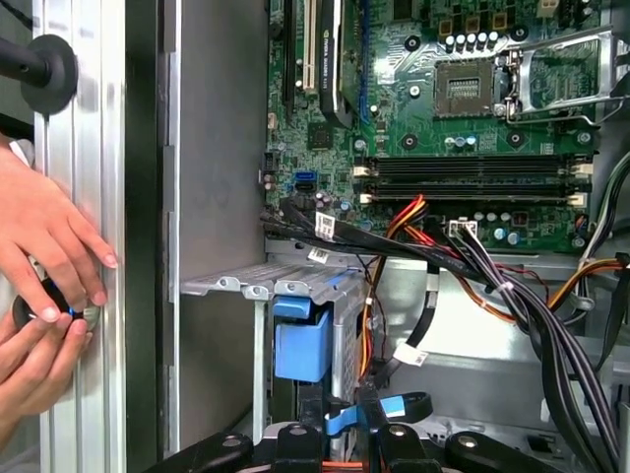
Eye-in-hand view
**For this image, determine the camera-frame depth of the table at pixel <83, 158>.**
413 millimetres

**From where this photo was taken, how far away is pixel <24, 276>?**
353 millimetres

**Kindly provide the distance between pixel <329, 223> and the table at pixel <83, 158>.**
316 millimetres

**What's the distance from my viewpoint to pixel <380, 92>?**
304 millimetres

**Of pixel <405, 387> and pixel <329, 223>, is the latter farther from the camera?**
no

